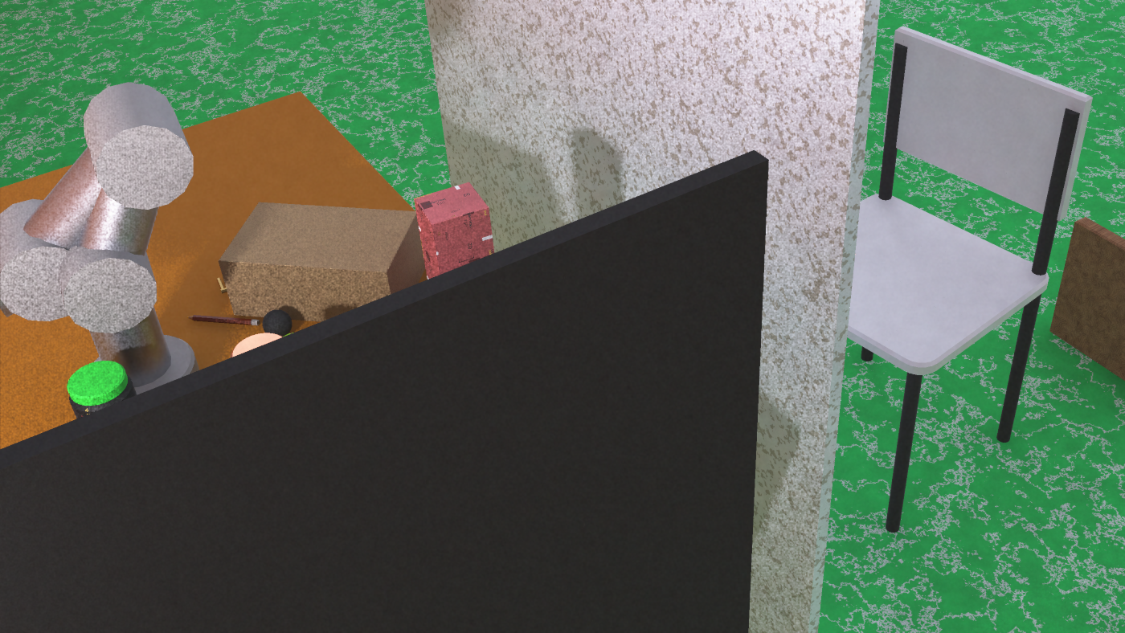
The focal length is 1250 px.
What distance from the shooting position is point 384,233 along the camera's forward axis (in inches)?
68.20

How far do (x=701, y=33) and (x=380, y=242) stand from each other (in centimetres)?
51.7

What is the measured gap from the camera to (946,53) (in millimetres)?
2407

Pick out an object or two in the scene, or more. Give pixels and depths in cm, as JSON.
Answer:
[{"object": "ball", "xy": [277, 322], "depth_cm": 169.4}, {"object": "pencil", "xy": [225, 320], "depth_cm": 174.9}]

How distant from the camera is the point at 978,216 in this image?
11.206 feet

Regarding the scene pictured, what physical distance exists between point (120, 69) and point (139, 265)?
10.723 feet

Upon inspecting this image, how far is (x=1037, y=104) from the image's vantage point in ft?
7.537

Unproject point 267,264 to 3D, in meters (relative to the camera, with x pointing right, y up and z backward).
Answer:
(-0.400, 0.070, -1.694)

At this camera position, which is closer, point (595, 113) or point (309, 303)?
point (309, 303)

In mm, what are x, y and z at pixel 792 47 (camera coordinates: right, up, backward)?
(260, 303, -1410)

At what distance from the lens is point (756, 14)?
144.6cm

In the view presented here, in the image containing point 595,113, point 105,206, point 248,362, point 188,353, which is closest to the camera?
point 248,362

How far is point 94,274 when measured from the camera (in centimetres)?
147.1

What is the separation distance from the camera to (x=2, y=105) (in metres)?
4.308

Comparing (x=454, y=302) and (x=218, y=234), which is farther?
(x=218, y=234)

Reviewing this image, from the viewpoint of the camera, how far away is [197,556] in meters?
0.958

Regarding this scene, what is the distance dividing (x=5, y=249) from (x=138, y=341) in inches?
7.48

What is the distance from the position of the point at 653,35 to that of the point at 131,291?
0.744 m
